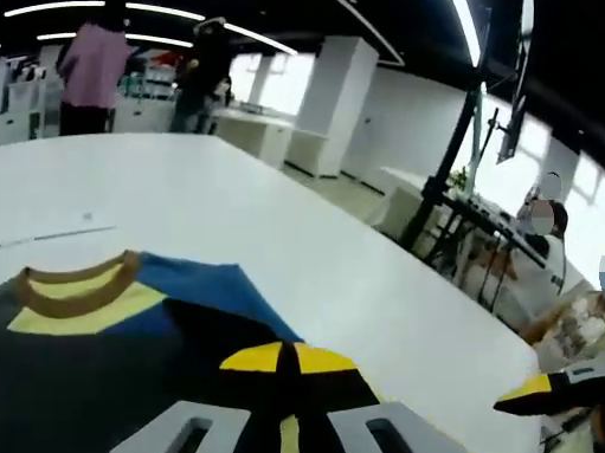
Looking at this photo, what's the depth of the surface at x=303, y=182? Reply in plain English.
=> Approximately 3.60 metres.
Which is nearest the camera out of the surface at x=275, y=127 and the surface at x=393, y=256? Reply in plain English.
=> Pretty sure it's the surface at x=393, y=256.
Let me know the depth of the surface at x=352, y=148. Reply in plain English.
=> That's 4.83 metres.
